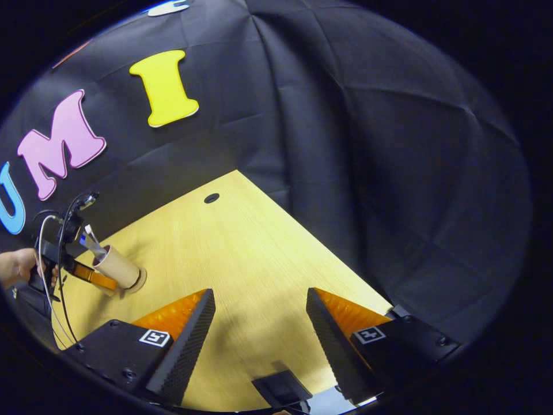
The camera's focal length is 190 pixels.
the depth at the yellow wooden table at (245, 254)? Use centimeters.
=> 33.7
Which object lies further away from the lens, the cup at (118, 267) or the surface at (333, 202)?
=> surface at (333, 202)
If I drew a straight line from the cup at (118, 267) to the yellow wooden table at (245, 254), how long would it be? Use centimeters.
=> 28.2
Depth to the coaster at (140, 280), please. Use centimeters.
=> 31.0
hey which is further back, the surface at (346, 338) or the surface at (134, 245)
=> surface at (134, 245)
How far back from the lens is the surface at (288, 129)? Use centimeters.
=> 57.2
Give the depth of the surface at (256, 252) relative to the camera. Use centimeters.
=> 33.5
